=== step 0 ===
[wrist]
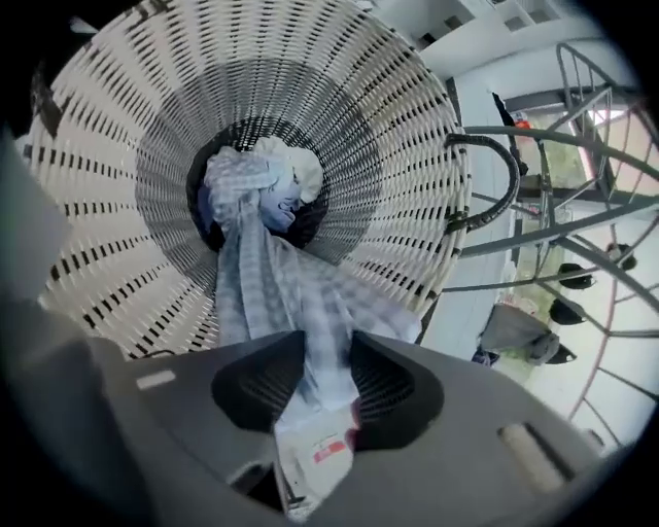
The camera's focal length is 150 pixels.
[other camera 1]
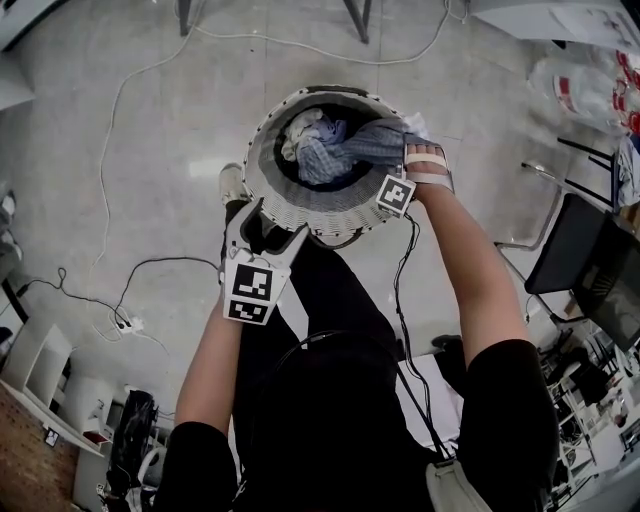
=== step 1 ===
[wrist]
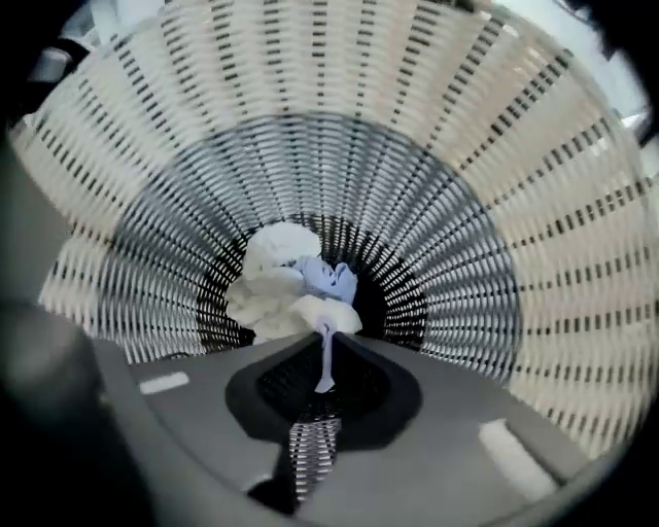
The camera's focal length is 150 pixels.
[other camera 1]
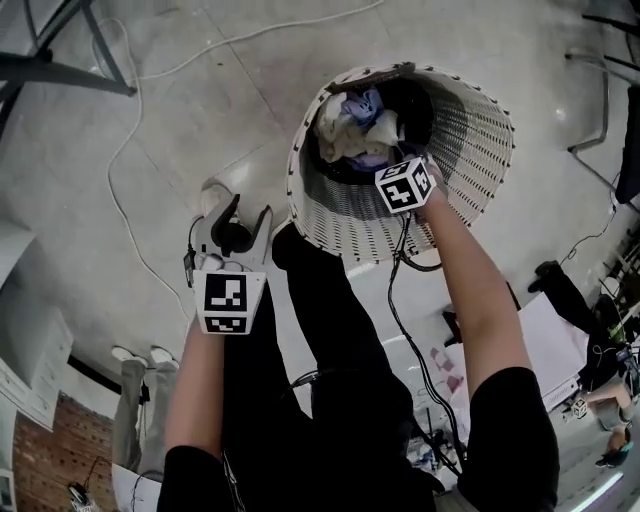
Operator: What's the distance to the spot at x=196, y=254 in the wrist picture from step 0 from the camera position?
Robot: 217 mm.
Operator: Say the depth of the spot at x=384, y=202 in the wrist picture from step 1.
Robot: 186 mm.
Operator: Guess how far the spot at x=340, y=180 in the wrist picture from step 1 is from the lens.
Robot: 183 mm.
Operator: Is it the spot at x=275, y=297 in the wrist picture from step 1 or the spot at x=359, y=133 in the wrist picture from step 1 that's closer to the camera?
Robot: The spot at x=359, y=133 in the wrist picture from step 1.
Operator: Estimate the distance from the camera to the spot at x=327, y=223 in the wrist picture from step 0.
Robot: 347 mm.
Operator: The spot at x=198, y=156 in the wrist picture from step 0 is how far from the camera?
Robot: 232 mm.
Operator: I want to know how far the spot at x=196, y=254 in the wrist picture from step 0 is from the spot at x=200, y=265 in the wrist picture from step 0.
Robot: 26 mm.
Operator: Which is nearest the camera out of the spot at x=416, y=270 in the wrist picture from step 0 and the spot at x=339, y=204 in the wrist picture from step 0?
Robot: The spot at x=416, y=270 in the wrist picture from step 0.
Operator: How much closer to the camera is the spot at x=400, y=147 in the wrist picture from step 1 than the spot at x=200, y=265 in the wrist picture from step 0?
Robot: 83 mm.
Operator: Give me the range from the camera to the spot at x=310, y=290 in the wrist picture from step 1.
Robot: 238 mm.
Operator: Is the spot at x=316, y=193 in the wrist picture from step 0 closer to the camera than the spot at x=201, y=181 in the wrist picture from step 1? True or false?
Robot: False.
